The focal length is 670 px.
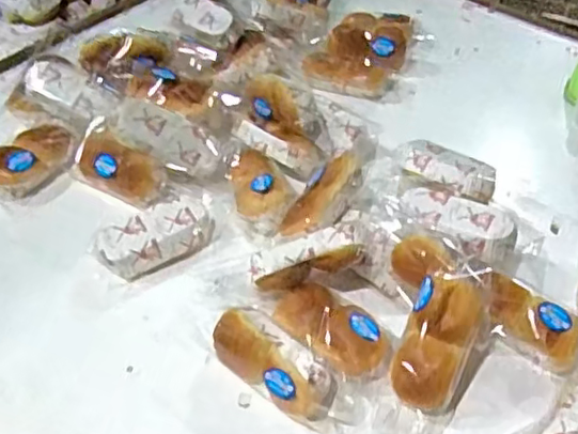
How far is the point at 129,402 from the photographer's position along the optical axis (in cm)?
73.5

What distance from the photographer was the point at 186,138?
909 mm

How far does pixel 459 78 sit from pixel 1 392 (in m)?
0.89

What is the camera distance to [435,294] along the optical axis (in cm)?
68.7

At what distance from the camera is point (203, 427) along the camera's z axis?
27.99 inches

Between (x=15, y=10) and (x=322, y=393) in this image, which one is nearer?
(x=322, y=393)

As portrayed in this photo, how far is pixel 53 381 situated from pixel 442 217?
47.8 cm

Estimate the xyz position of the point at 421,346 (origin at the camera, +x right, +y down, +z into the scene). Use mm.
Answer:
(137, 134, 684)

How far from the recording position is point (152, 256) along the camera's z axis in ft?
2.71

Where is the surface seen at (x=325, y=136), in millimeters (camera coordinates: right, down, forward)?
(52, -116, 956)

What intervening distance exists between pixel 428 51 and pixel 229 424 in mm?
811

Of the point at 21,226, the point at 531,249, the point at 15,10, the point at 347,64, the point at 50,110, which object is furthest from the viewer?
the point at 15,10

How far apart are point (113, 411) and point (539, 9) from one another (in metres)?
1.35

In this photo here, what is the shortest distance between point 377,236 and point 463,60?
1.817ft

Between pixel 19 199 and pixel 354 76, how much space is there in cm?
55.4

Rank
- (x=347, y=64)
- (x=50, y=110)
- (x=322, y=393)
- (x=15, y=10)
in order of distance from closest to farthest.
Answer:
(x=322, y=393) < (x=50, y=110) < (x=347, y=64) < (x=15, y=10)

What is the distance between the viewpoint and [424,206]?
0.81 metres

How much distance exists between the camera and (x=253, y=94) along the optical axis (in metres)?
1.01

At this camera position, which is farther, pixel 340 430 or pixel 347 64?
pixel 347 64

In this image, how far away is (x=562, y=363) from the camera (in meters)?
0.72

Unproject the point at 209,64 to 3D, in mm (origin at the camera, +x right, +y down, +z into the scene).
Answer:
(-122, -236, 1048)

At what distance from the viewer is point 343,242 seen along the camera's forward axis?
748mm

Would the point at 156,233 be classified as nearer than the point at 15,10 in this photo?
Yes
